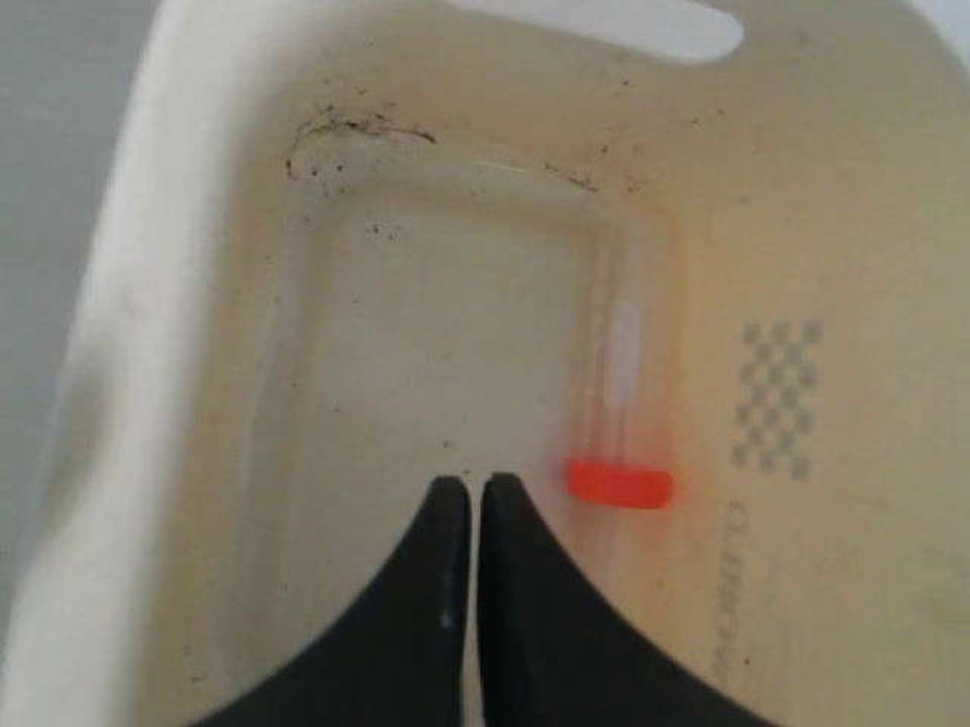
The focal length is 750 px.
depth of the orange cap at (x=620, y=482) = 25.4cm
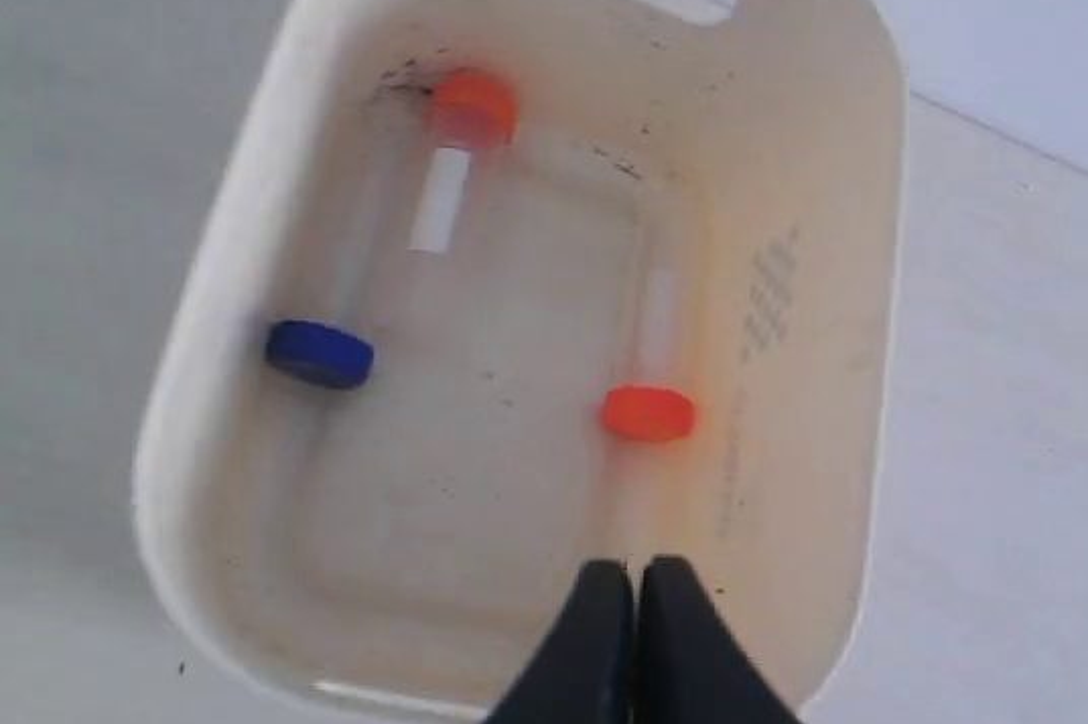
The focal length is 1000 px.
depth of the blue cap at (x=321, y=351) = 33.9cm
